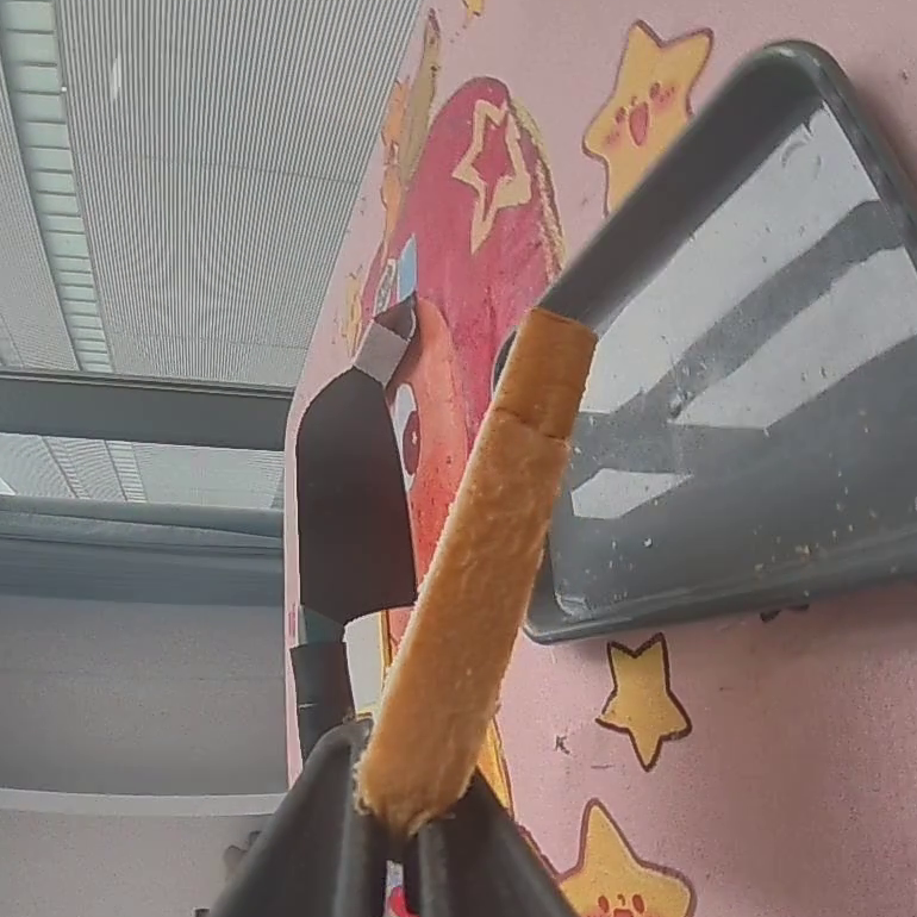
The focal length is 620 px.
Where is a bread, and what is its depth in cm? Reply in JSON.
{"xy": [443, 684], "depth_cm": 6.7}
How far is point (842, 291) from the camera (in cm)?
10.2
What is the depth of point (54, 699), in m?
3.229
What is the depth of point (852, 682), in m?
0.095
